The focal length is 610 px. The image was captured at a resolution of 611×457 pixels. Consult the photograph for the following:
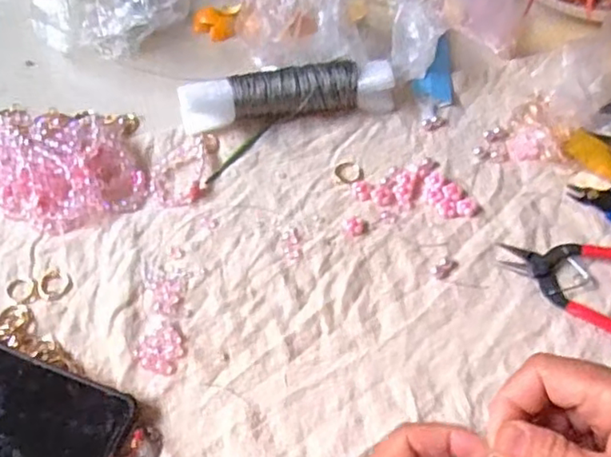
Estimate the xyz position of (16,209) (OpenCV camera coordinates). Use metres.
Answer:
(-0.233, -0.015, 0.493)

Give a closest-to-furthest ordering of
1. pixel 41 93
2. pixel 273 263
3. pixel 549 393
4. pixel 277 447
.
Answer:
pixel 549 393
pixel 277 447
pixel 273 263
pixel 41 93

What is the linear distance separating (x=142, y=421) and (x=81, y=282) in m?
0.123

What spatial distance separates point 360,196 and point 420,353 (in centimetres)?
13.6

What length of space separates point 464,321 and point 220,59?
41.9cm

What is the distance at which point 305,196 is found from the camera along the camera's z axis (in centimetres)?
48.7

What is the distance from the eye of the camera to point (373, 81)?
502 millimetres

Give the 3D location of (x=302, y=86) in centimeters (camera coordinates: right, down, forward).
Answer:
(-0.2, -11.7, 50.4)

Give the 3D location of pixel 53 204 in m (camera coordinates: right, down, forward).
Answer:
(-0.199, -0.019, 0.483)

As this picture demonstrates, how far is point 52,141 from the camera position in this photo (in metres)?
0.495

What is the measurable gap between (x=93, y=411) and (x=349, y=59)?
350mm

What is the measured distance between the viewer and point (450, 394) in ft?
1.289

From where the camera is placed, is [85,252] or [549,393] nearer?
[549,393]

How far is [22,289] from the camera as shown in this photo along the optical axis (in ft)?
1.498

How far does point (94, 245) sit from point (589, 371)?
35.7 centimetres

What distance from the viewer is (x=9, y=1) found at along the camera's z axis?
657 millimetres

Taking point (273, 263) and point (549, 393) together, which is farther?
point (273, 263)

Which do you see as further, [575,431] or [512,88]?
[512,88]

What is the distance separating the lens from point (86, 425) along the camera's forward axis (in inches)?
15.07

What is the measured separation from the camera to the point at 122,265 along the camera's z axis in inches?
18.16

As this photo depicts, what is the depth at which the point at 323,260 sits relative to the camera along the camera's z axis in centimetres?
45.4

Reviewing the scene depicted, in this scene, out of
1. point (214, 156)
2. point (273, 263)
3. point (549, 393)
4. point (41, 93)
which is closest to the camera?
point (549, 393)

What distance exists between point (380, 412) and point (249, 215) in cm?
18.2
